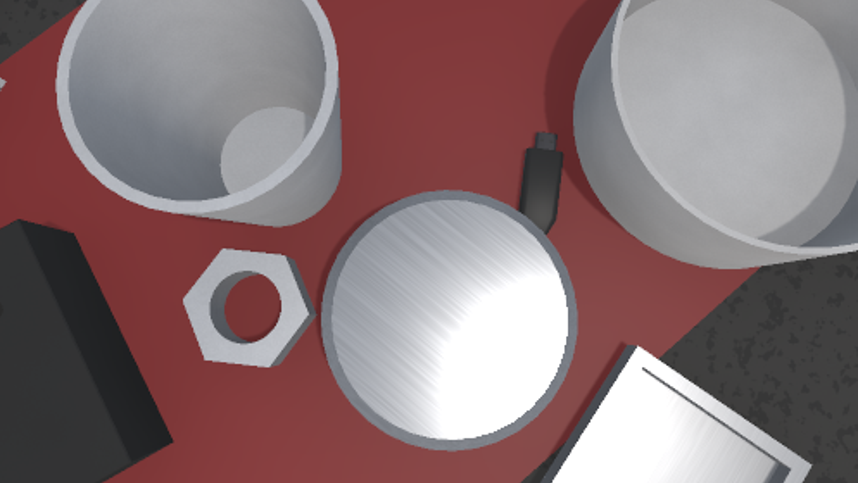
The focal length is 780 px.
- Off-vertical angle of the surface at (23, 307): 90 deg
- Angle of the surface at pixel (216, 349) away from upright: 90 deg
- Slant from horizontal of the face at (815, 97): 0 deg
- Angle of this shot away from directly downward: 6 deg
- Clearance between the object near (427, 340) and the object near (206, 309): 0.6 centimetres
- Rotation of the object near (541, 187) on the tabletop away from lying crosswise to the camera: 82 deg
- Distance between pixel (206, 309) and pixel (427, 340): 7.9 centimetres
